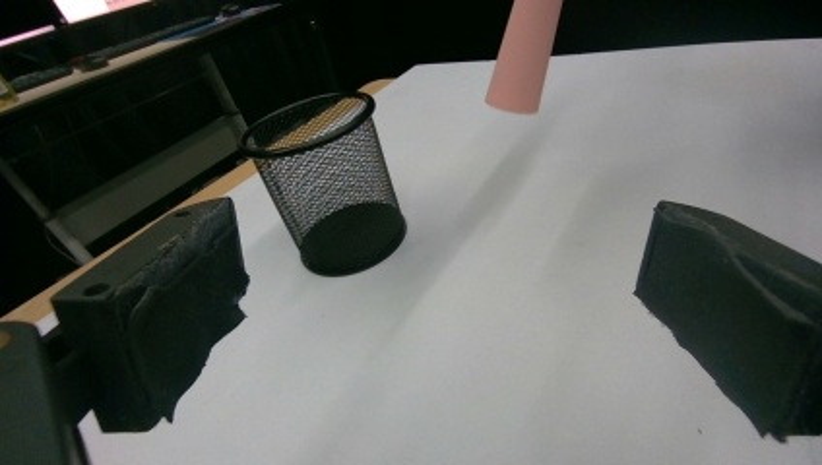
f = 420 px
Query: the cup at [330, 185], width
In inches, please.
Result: 3.0 in
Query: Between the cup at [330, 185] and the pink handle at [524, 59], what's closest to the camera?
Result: the pink handle
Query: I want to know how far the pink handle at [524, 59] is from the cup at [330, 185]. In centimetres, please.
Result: 13.1 cm
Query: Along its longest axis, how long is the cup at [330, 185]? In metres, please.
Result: 0.128 m
